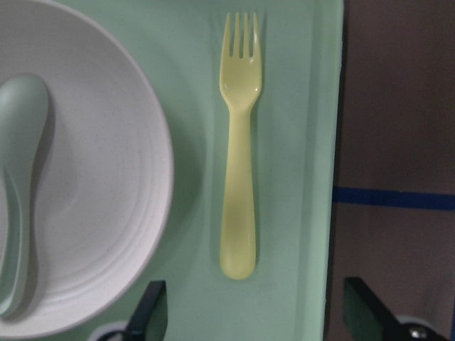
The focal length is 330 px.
<question>How far past the fingertips, in the pointing direction, is the fork @ (239, 143), in cm?</question>
<answer>About 5.3 cm.</answer>
<question>Lateral offset, tool tip to the fork @ (239, 143), in cm?</question>
<answer>Left: 0.6 cm.</answer>
<question>For the gripper to line up with the fork @ (239, 143), what vertical move in the gripper's own frame is needed, in cm?</question>
<answer>Up: 7.0 cm.</answer>
